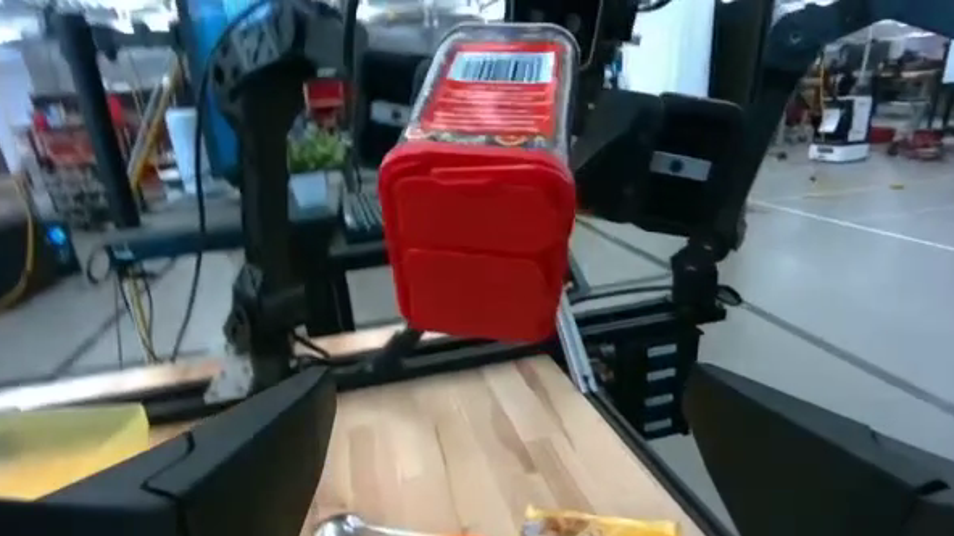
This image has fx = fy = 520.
In the end effector frame, the vertical misalignment between the approach axis and the red-lidded container at pixel (476, 184) is 1.5 inches up.
Laterally, the red-lidded container at pixel (476, 184) lies away from the gripper tips by 0.3 inches left.
The red-lidded container at pixel (476, 184) lies ahead of the gripper tips, along the gripper axis, by 0.9 inches.
